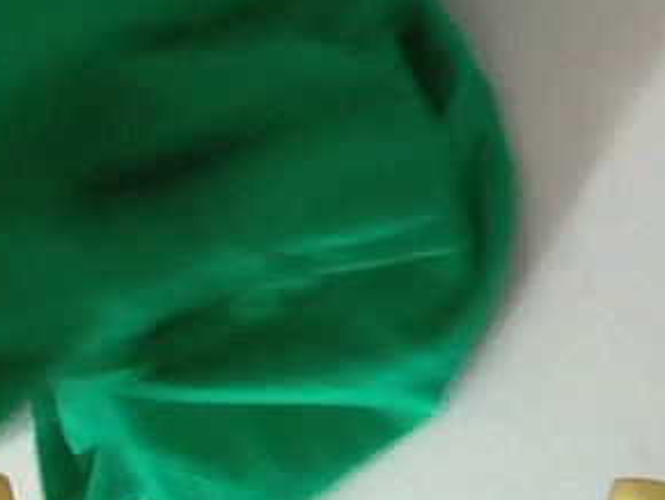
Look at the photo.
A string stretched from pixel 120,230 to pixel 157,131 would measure 0.8 inches.
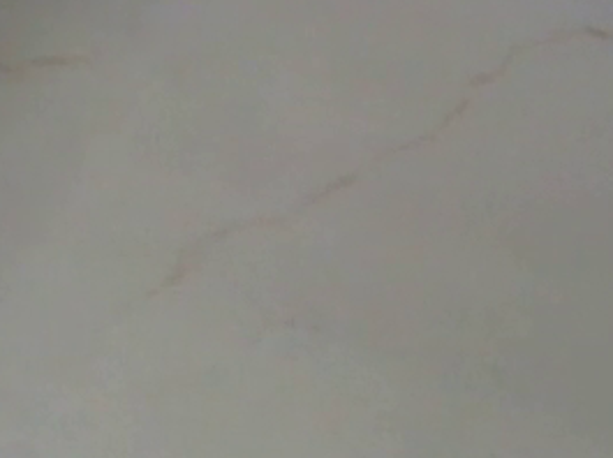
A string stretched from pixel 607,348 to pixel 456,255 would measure 2.0 inches.
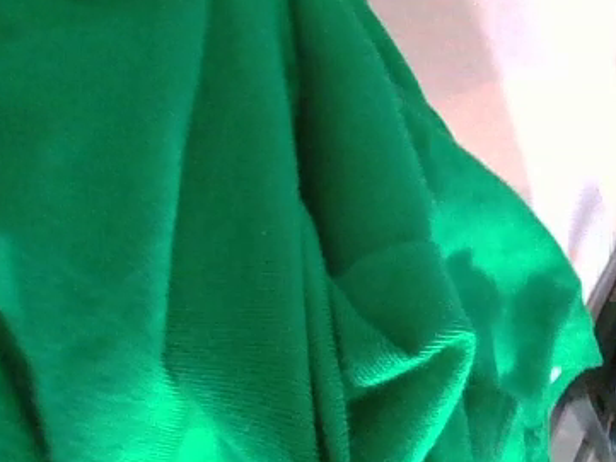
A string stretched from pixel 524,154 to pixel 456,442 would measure 8.9 inches.
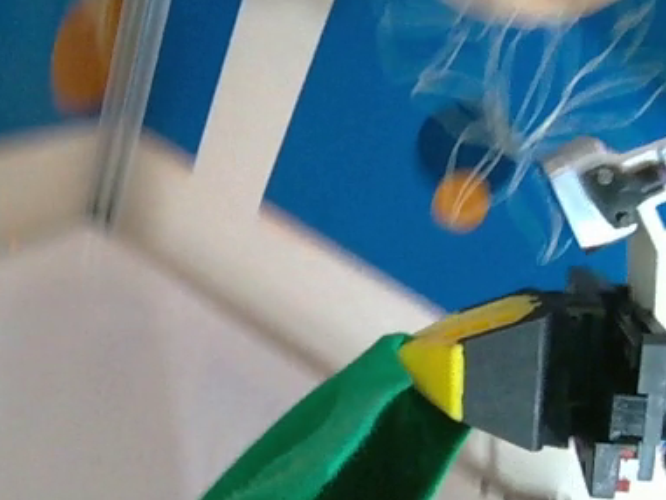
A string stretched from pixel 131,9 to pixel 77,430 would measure 20.7 inches.
